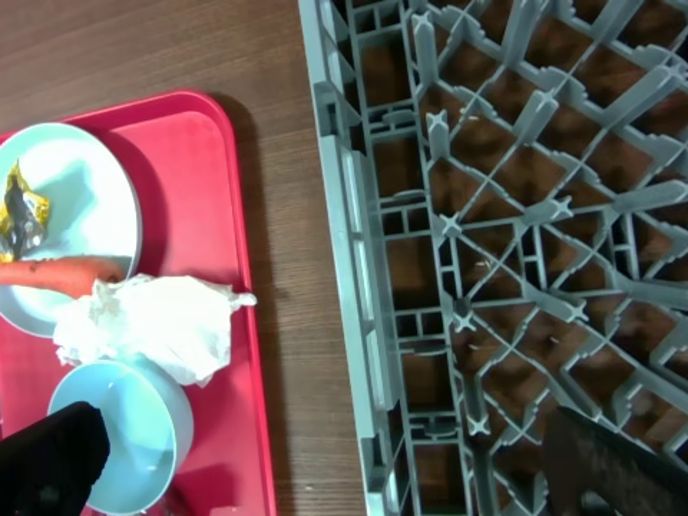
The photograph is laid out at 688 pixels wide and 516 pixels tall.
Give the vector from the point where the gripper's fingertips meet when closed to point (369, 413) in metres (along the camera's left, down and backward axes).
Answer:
(-0.018, 0.045, -0.145)

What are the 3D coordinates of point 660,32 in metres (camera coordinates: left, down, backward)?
(-0.191, -0.137, -0.289)

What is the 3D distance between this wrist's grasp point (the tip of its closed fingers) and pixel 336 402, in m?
0.267

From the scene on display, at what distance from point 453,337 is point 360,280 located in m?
0.095

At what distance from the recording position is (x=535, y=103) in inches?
9.49

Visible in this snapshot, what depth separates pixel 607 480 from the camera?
0.076m

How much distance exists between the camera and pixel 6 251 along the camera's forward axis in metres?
0.389

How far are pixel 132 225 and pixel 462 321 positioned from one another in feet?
0.913

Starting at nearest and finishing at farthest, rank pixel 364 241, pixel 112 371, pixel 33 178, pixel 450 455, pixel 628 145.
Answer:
pixel 364 241, pixel 628 145, pixel 450 455, pixel 112 371, pixel 33 178

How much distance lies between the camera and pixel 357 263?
260mm

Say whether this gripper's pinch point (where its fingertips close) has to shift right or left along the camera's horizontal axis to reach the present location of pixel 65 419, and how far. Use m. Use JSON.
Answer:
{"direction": "left", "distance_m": 0.044}

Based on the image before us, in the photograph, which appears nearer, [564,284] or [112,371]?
[564,284]

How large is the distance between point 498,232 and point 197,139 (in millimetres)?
242

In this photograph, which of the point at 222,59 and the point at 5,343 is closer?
the point at 222,59

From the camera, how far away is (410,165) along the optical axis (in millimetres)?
326

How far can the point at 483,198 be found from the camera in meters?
0.313

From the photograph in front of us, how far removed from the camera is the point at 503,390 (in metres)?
0.321

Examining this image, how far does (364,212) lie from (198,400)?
220 millimetres

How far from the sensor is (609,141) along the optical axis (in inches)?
11.71

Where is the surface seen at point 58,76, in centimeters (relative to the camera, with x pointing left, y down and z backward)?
(26.1, -16.5, -40.7)

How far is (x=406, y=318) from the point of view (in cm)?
32.4

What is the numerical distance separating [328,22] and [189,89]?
6.46 inches

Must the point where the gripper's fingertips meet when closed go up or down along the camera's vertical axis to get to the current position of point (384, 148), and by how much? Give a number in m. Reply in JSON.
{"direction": "up", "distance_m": 0.112}

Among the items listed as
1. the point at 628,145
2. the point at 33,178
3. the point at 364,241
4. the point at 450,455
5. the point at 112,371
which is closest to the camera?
the point at 364,241

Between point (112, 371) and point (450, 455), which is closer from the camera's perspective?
point (450, 455)

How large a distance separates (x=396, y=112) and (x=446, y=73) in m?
0.045

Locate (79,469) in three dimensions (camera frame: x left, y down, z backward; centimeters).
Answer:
(4.9, 4.0, -8.4)
